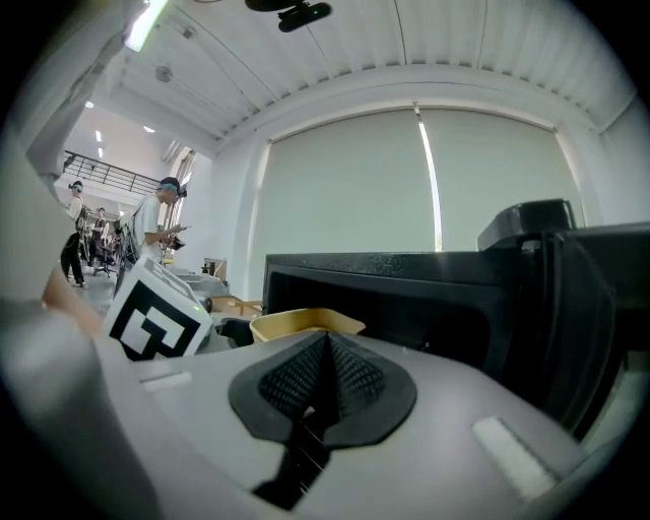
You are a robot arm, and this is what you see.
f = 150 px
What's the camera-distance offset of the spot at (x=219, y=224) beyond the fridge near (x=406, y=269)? about 1.47 m
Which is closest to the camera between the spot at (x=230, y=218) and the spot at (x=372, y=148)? the spot at (x=372, y=148)
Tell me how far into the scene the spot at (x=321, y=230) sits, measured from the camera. about 1.25 m
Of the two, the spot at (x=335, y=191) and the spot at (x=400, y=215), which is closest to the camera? the spot at (x=400, y=215)
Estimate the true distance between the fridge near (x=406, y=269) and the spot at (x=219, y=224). about 2.01 m
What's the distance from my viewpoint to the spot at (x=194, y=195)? about 2.05 m
